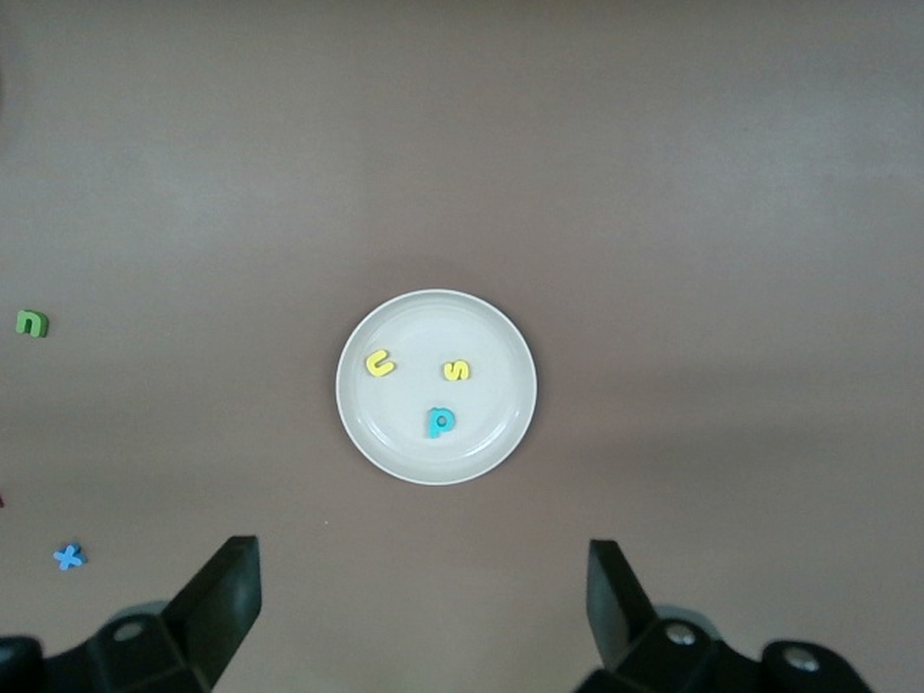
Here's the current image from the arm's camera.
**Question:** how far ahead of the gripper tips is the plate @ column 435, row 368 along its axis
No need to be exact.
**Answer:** Approximately 0.40 m.

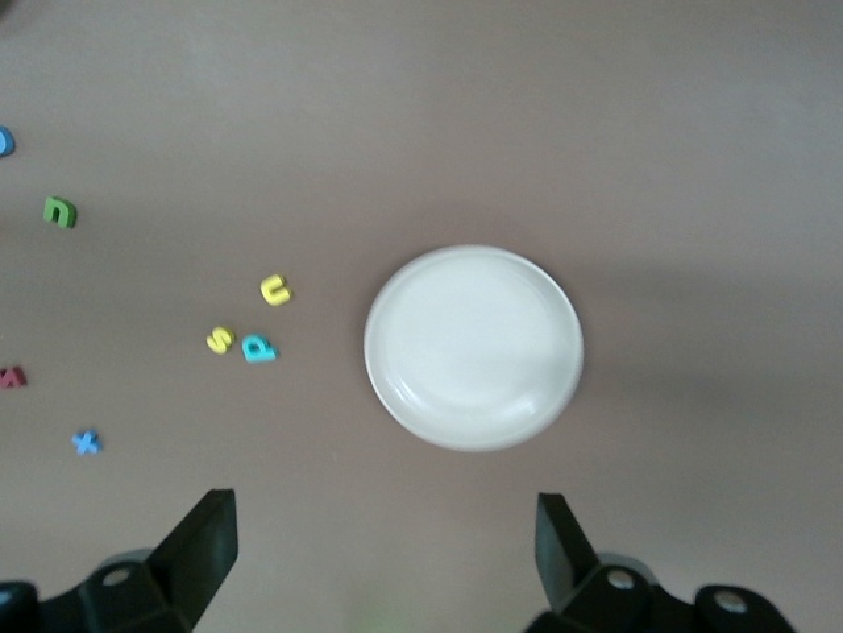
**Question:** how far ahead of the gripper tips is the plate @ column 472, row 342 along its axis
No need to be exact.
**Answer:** Approximately 0.32 m.

